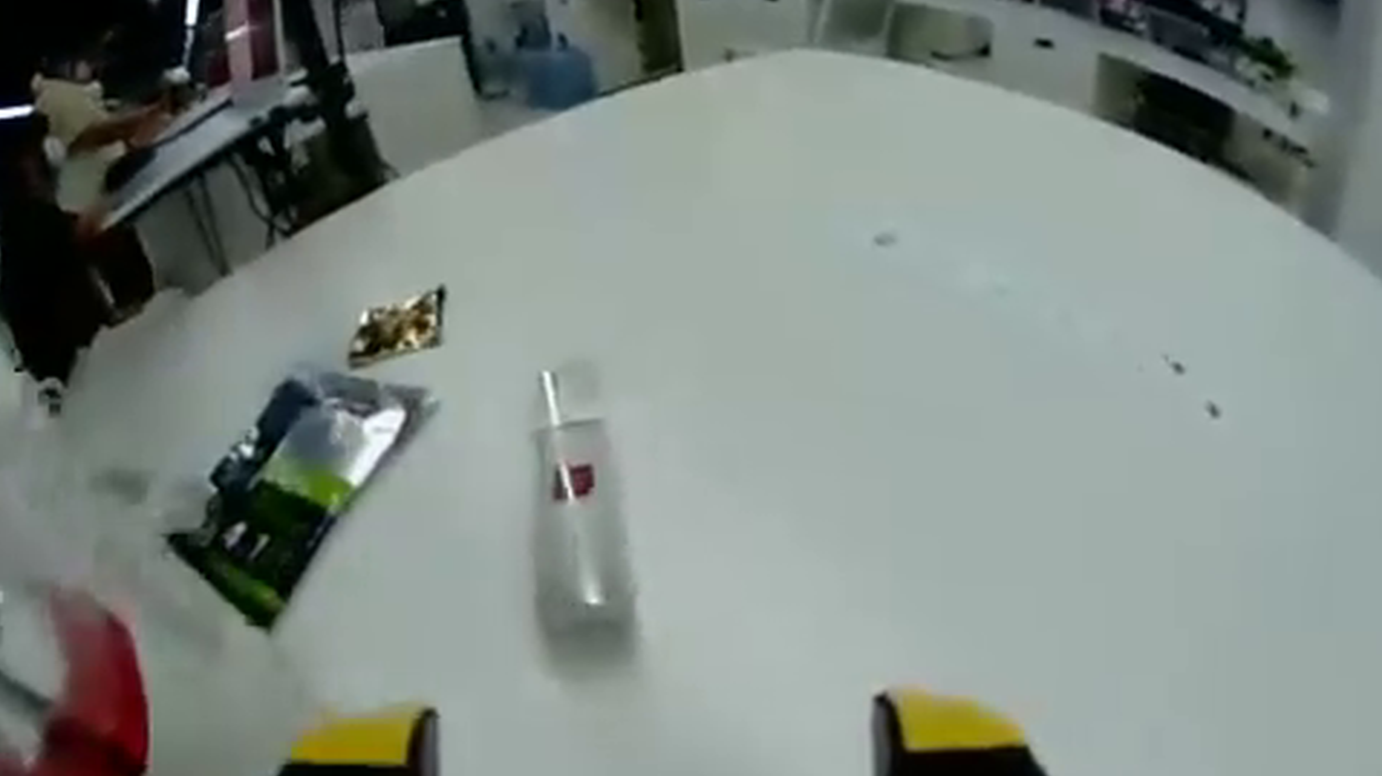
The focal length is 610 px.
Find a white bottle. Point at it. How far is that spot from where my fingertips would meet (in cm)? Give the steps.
Where the fingertips would meet: pixel (705, 684), depth ~ 12.8 cm
White bottle: pixel (581, 540), depth ~ 18.6 cm
Forward = object depth - fingertip depth = 18.6 - 12.8 = 5.8 cm
Right of the fingertips ~ -3.4 cm
Down from the fingertips ~ -2.3 cm
Straight-line distance = sqrt(forward**2 + right**2 + down**2) = sqrt(5.8**2 + (-3.4)**2 + (-2.3)**2) = 7.1 cm
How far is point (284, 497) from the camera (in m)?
0.253
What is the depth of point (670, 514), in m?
0.225
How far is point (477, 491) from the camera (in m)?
0.245
